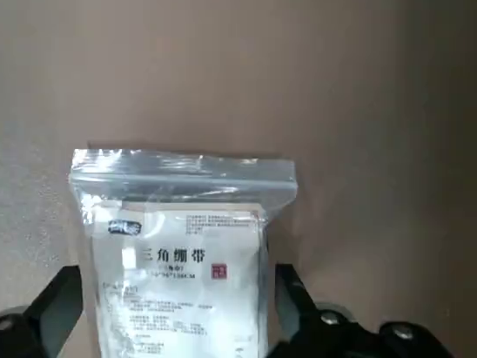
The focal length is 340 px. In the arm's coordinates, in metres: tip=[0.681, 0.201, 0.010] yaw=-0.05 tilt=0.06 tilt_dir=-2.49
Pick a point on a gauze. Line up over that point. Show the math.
Gauze: at (182, 263)
Where the gripper would land: (181, 268)
Error right in the picture ≈ 0.002 m
Error up in the picture ≈ 0.012 m
Picture right, in the arm's axes = (cos(yaw), sin(yaw)) = (cos(-0.05), sin(-0.05)) = (0.999, -0.050)
Picture up, in the arm's axes = (-sin(yaw), cos(yaw)) = (0.050, 0.999)
Move = error right · picture right + error up · picture up = 0.002 · (0.999, -0.050) + 0.012 · (0.050, 0.999) = (0.003, 0.012) m
Goal = tip + move = (0.681, 0.201) + (0.003, 0.012) = (0.684, 0.213) m
Distance to move = √(0.003² + 0.012²) = 0.012 m
Lined up before the move (within 0.02 m)? 0.012 < 0.02, so yes
